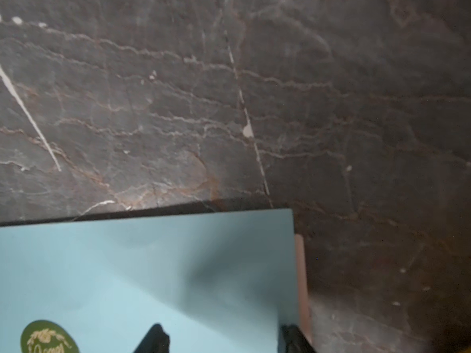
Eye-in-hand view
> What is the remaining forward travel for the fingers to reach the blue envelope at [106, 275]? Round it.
Approximately 2 cm.
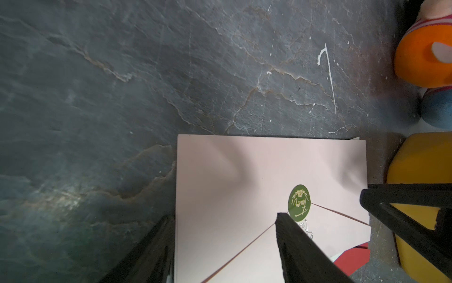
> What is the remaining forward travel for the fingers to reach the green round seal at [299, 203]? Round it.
Approximately 4 cm.
